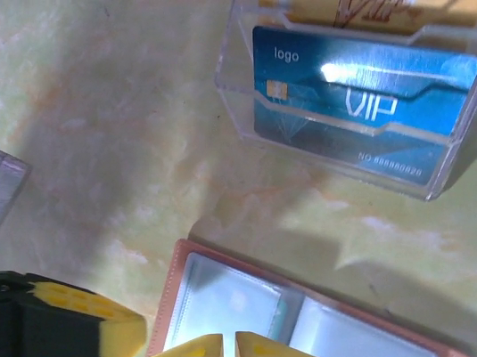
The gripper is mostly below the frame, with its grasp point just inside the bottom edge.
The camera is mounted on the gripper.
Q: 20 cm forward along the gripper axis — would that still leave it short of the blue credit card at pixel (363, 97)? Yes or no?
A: no
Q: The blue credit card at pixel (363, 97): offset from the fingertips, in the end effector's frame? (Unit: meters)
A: Move 0.056 m to the right, 0.056 m up and 0.080 m forward.
